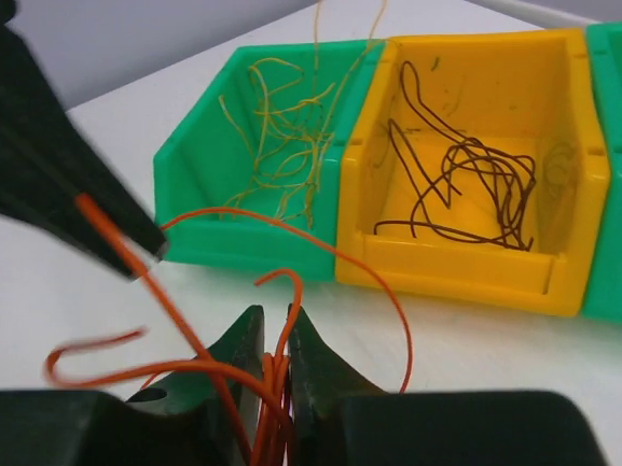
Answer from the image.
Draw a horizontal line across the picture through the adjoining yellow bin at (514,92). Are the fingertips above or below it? Below.
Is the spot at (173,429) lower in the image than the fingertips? Yes.
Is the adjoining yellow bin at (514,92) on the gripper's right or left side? Right.
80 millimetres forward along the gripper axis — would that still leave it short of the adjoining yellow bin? Yes.
